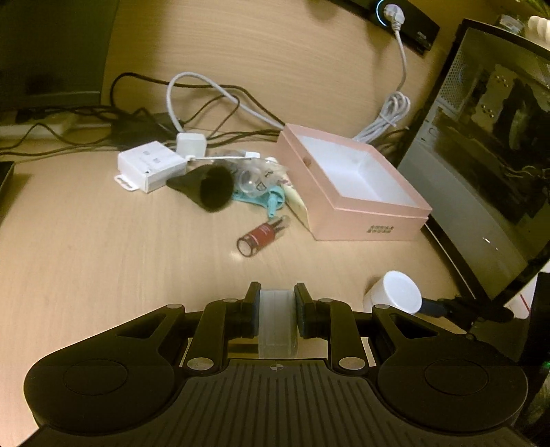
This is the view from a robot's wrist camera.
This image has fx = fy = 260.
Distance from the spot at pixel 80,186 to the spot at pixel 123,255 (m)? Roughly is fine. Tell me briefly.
0.13 m
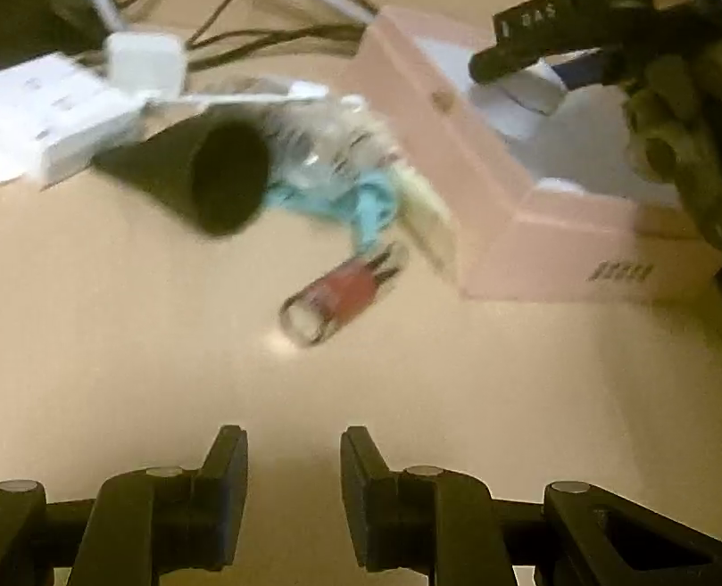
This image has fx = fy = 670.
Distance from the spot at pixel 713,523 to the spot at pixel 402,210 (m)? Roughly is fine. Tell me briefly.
0.22 m
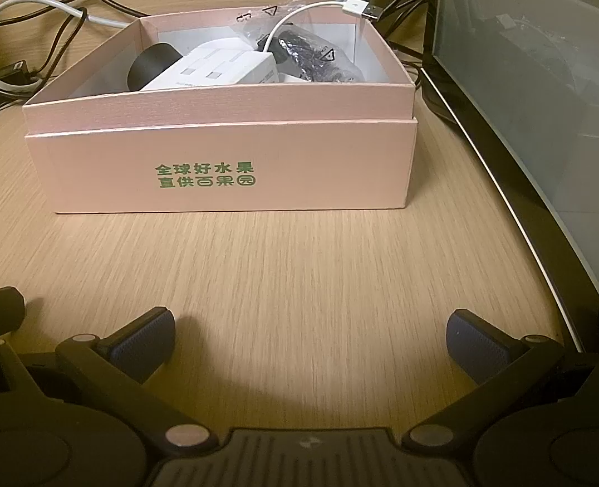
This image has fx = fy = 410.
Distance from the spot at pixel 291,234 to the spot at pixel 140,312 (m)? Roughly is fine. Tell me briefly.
0.08 m
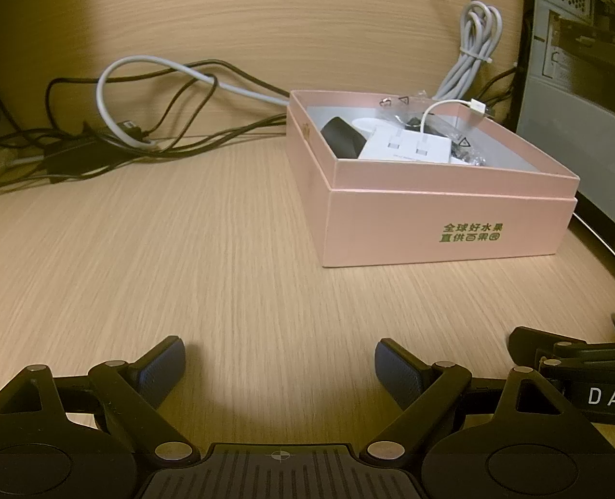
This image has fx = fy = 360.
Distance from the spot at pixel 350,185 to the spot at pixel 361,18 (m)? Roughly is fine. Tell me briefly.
0.28 m
